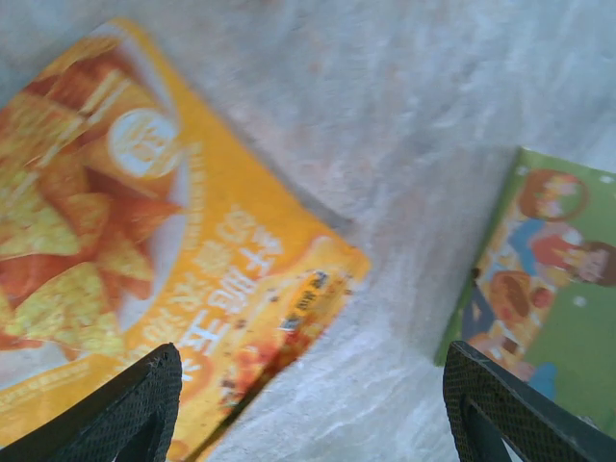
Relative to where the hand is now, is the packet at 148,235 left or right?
left
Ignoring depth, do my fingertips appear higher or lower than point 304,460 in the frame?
higher
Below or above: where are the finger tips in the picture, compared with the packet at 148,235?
below
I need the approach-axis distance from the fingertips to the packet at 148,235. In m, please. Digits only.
0.037
